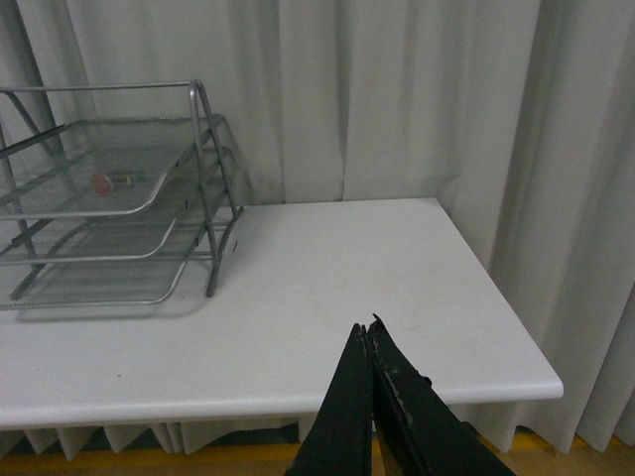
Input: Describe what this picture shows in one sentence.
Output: A grey tiered rack with a small reddish object on it stands on a white table in front of pale curtains, with a dark pointed gripper at the bottom of the view.
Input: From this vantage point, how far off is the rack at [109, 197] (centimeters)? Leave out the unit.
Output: 49.9
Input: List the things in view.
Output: Tiered rack, small reddish object, white table, pale curtains, dark gripper
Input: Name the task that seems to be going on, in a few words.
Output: Possibly reaching for an item on the rack
